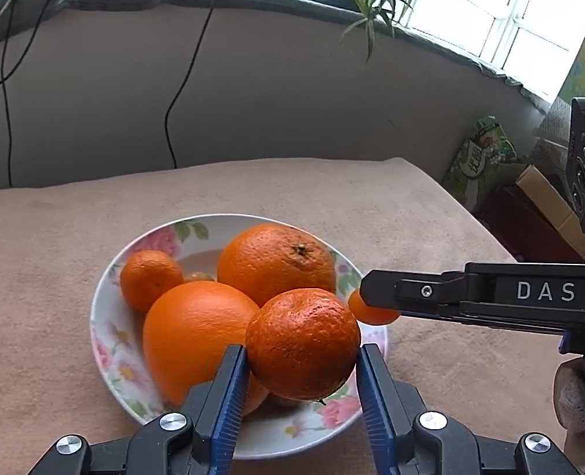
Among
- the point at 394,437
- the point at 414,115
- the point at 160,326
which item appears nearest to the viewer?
the point at 394,437

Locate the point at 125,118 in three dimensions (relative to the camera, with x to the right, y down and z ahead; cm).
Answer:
(-22.0, -16.0, 41.7)

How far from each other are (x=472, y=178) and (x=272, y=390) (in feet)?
2.783

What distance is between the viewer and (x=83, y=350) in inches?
7.37

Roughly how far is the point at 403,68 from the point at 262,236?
1.741ft

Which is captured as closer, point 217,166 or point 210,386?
point 210,386

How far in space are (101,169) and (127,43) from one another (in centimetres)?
17.8

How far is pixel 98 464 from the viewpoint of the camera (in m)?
0.060

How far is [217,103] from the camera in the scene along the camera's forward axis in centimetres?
47.1

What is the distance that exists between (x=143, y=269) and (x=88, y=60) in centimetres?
33.2

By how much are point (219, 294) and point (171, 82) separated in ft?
1.203

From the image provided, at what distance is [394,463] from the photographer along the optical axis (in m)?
0.065

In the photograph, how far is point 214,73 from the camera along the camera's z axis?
44.1cm

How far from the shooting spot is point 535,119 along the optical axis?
888mm

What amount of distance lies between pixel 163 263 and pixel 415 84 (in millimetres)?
612

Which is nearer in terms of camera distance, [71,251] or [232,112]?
[71,251]

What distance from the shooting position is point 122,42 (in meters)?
0.355

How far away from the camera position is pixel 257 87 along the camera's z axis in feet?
1.595

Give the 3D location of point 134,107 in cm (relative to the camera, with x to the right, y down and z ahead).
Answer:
(-20.7, -17.3, 41.4)

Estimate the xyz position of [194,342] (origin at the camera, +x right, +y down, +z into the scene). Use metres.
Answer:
(-0.042, 0.044, 0.142)

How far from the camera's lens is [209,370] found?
0.452ft

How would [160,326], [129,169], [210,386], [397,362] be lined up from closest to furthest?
1. [210,386]
2. [160,326]
3. [397,362]
4. [129,169]

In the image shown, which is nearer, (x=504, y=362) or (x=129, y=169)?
(x=504, y=362)
